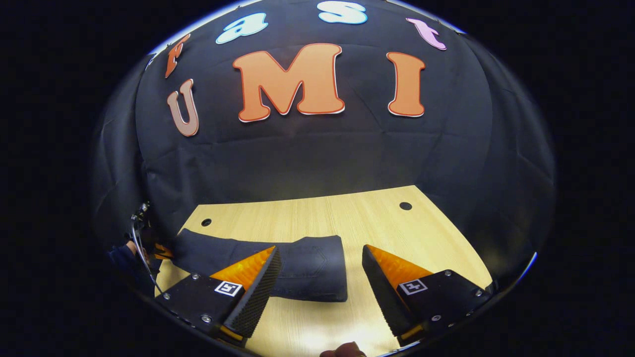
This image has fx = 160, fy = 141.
pixel (406, 196) distance from viewpoint (inches):
25.5
closest between pixel (277, 147) and pixel (301, 99):
pixel (301, 99)
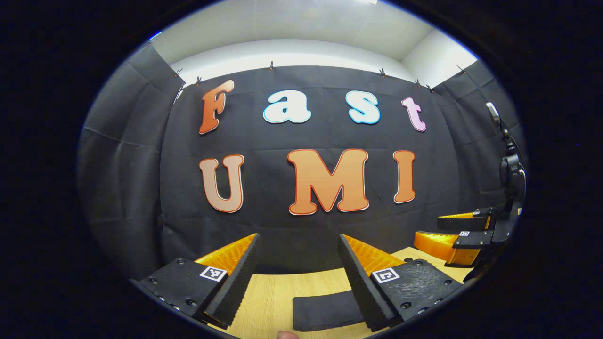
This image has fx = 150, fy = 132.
pixel (307, 223) distance from viewpoint (inches):
19.6
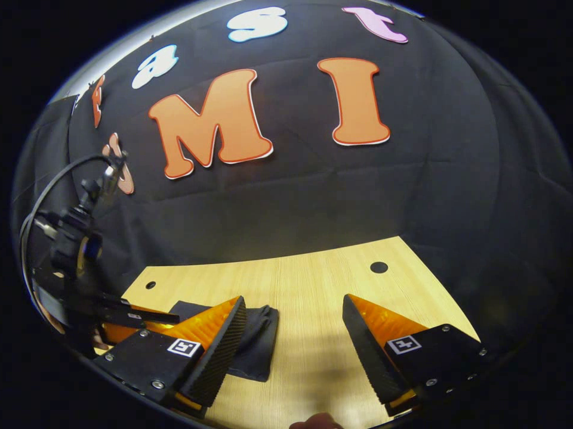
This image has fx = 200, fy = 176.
pixel (373, 351) distance from viewpoint (inches):
2.8
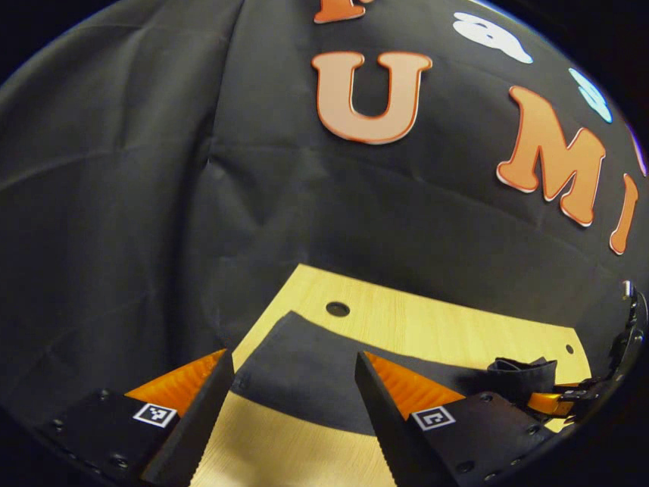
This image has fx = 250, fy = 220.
pixel (137, 148) distance from viewpoint (inches):
15.1
